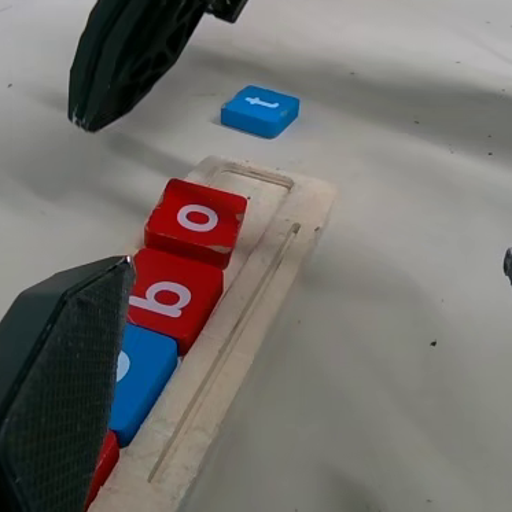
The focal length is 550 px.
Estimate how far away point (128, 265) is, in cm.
10.4
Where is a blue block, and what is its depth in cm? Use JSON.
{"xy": [258, 111], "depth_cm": 26.3}
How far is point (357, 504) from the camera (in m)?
0.135
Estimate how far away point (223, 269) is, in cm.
18.3
